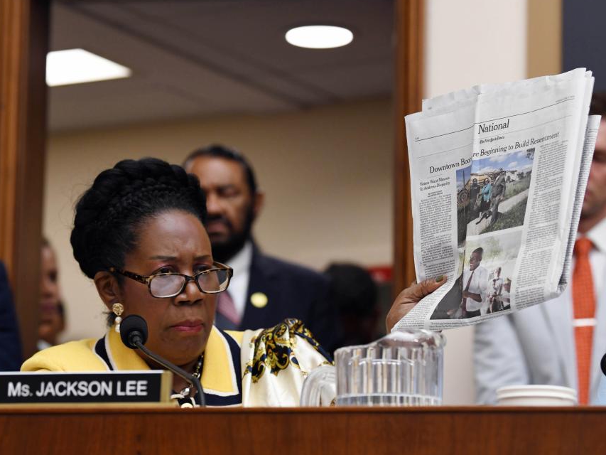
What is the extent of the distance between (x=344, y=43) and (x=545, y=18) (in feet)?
13.2

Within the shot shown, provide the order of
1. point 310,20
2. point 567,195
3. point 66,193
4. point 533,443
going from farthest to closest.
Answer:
point 310,20 → point 66,193 → point 567,195 → point 533,443

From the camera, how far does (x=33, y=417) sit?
9.23 ft

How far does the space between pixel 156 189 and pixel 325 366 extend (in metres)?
1.48

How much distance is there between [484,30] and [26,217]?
67.9 inches

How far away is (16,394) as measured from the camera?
2.90 meters

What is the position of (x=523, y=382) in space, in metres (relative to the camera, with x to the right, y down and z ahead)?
(0.57, 0.40, 6.06)

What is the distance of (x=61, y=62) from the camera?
11.9 metres

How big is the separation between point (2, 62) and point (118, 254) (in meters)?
3.08

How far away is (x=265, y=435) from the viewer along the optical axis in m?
2.68

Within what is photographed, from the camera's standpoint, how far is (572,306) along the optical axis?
6130 millimetres

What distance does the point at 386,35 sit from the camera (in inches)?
413

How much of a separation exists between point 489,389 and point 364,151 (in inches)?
285

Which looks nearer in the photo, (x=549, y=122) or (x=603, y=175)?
(x=549, y=122)

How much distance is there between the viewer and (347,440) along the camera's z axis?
2.65 meters

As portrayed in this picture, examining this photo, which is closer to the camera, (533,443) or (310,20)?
(533,443)

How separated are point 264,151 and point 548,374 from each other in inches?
314

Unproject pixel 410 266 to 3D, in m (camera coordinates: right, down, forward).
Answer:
(0.31, 0.11, 6.86)

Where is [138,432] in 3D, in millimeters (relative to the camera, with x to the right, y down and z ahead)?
(-191, 239, 2746)

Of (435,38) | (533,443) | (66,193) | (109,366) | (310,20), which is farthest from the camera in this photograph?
(310,20)

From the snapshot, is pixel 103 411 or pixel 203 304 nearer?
pixel 103 411

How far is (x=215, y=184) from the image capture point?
27.8ft

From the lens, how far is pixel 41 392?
2882 millimetres
